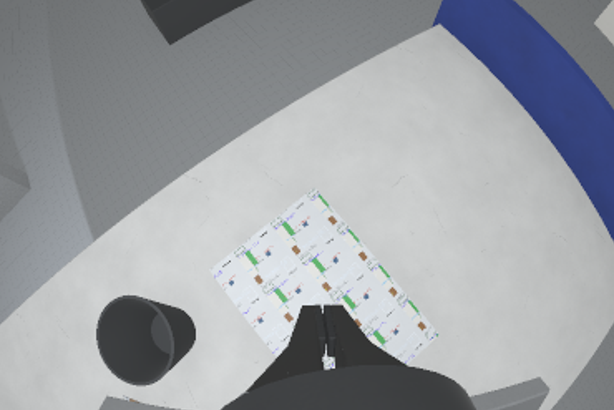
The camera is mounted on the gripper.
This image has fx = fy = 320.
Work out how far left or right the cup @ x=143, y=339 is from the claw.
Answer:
17.5 cm left
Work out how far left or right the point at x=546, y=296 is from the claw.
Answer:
32.0 cm right
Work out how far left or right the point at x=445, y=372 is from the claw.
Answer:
16.4 cm right
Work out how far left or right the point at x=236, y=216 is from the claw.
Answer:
7.3 cm left
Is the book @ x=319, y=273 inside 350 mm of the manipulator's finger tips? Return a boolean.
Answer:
True
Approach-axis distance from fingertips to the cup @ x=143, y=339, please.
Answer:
Approximately 17.1 cm
